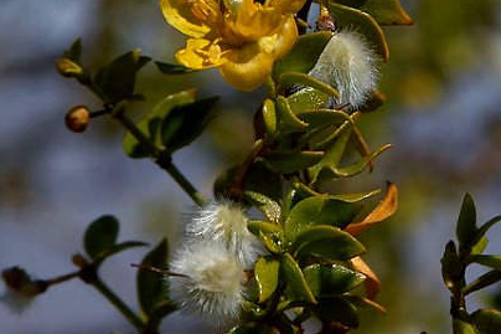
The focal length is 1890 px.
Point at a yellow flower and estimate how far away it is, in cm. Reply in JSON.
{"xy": [237, 22], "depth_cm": 19.7}
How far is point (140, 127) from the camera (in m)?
0.21
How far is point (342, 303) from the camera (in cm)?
19.8
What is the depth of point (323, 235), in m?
0.19
